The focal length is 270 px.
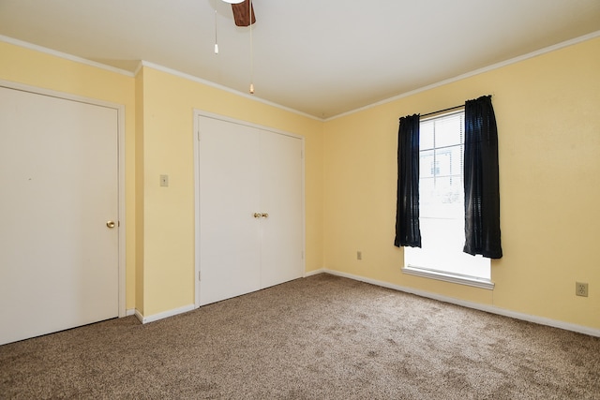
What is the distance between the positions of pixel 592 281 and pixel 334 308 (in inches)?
87.7

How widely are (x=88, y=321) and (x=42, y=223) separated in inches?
39.4

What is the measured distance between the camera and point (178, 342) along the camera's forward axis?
2.21 metres

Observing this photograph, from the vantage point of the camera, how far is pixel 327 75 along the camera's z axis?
2916 mm

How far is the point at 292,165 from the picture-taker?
3963 millimetres

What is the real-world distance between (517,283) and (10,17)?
4.77 metres

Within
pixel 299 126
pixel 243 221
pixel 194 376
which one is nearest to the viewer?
pixel 194 376

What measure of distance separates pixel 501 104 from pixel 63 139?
4187 millimetres

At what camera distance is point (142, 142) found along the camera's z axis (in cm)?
263

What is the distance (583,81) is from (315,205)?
3.16 meters

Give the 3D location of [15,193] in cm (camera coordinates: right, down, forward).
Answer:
(-236, -5, 223)

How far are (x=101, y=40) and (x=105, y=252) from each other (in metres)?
1.91

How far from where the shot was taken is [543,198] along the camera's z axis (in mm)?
2459

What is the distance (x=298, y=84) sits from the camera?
3.15 m

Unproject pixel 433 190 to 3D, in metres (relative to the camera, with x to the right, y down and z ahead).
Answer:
(1.60, -0.11, 3.21)

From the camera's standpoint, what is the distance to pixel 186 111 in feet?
9.45

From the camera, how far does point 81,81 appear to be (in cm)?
252

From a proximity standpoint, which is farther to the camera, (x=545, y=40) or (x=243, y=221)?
(x=243, y=221)

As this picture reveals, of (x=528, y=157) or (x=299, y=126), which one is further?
(x=299, y=126)

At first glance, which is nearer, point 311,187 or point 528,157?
point 528,157

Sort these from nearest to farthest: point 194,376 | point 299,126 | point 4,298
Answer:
point 194,376 → point 4,298 → point 299,126

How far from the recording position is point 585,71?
226 cm

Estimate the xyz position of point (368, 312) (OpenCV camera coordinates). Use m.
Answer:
(0.71, 1.17, 2.78)
